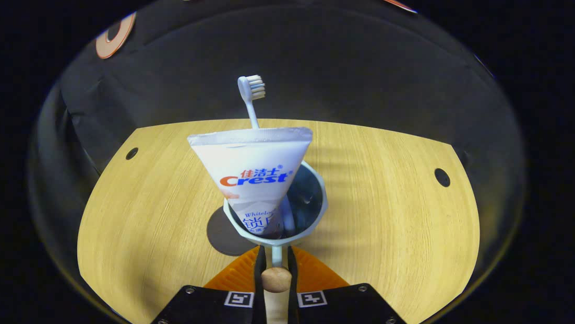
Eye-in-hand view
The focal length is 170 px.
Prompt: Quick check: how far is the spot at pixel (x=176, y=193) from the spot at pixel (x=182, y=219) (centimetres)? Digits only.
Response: 5.6

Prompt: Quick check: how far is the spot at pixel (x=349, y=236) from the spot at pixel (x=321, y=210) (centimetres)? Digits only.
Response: 11.6

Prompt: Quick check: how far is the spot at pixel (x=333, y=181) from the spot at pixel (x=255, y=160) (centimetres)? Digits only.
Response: 20.1

